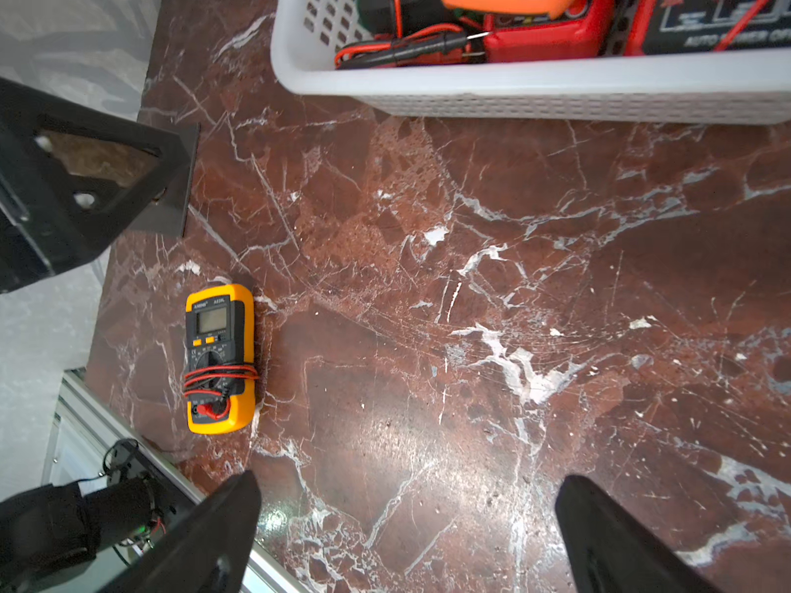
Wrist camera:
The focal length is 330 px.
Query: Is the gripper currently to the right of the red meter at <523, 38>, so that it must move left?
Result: No.
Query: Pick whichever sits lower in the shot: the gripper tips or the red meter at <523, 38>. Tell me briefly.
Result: The gripper tips are lower in the shot.
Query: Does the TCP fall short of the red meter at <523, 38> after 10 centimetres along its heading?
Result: Yes.
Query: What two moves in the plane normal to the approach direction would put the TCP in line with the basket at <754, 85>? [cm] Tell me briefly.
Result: Roughly 12.6 centimetres to the right and 9.8 centimetres up.
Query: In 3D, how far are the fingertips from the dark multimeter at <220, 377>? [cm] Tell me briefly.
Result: Distance is 30.8 centimetres.
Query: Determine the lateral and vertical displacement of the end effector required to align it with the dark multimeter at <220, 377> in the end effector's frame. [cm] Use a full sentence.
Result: Move the gripper 18.9 centimetres to the left and 13.1 centimetres down.
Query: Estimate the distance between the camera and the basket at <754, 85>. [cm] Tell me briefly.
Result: Maybe 12.1 centimetres.
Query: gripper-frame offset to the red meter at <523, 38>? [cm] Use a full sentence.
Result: Shift 7.2 centimetres to the right, 13.0 centimetres up and 19.2 centimetres forward.
